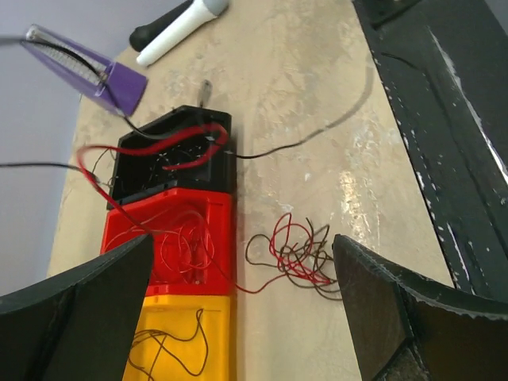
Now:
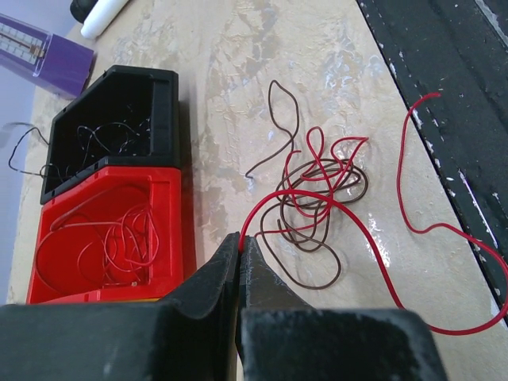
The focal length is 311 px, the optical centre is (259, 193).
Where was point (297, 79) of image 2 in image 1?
[331, 136]
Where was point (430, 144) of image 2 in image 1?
[429, 202]
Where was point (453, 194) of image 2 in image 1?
[442, 239]
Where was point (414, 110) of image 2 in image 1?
[419, 175]
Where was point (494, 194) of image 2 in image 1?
[470, 242]
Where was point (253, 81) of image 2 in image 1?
[294, 130]
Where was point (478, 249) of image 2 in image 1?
[456, 279]
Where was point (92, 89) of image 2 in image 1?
[162, 120]
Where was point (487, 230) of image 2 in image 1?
[463, 267]
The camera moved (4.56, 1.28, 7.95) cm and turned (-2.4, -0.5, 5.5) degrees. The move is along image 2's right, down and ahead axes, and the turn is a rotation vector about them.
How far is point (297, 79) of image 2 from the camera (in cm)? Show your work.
Match in image 1: (331, 136)
Lens distortion: small
Without the rotation = (331, 136) rotated by (2.4, 0.5, -5.5) degrees = (328, 115)
Parallax in y = 115 − 79 = 36 px
Pixels from centre = 115 − 193 = -78 px
Depth = (focal length × move down − pixels from centre × move ahead) ÷ parallax = (311 × 1.28 − (-78) × 7.95) ÷ 36 = (398.08 − (-620.1)) ÷ 36 = 1018.18 ÷ 36 = 28.3 cm
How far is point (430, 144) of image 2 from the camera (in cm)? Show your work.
Match in image 1: (429, 202)
Lens distortion: small
Without the rotation = (429, 202) rotated by (2.4, 0.5, -5.5) degrees = (432, 172)
Parallax in y = 172 − 144 = 28 px
Pixels from centre = 172 − 193 = -21 px
Depth = (focal length × move down − pixels from centre × move ahead) ÷ parallax = (311 × 1.28 − (-21) × 7.95) ÷ 28 = (398.08 − (-166.95)) ÷ 28 = 565.03 ÷ 28 = 20.2 cm
